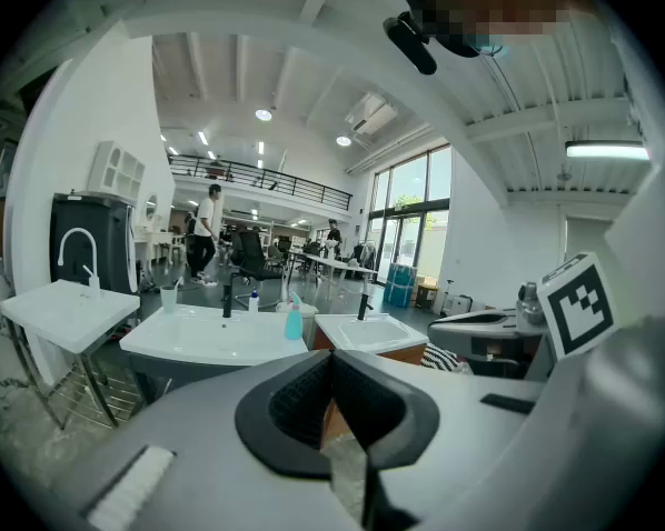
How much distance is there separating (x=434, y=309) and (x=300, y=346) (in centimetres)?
381.2

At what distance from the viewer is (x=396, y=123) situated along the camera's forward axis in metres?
4.279

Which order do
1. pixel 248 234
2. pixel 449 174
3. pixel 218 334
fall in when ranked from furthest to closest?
pixel 449 174 > pixel 248 234 > pixel 218 334

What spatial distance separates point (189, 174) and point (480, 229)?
8.410m

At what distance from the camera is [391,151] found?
4.848 m

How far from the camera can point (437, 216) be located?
13.190 ft

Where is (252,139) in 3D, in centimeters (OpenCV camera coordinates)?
(-282.5, -458.5, 488.1)

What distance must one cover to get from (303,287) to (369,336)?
2.710 m

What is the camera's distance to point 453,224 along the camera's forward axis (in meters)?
3.280

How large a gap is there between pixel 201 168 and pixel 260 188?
90.44 inches

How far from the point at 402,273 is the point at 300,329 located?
3080 mm

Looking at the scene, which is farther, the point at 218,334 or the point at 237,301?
the point at 237,301

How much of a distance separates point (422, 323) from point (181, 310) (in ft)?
10.279

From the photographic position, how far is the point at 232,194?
4924 millimetres

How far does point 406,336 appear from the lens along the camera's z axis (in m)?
0.970

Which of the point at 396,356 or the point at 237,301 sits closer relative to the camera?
the point at 396,356

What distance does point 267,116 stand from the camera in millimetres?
3854

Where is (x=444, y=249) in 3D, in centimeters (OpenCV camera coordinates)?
(255.5, -37.6, 345.7)

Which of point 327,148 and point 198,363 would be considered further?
point 327,148

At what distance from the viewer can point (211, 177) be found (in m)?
4.820

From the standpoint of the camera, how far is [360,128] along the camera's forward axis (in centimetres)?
402.0

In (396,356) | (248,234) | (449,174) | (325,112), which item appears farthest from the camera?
(325,112)

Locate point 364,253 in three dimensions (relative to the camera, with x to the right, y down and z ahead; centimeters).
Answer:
(107.7, -39.9, 564.9)
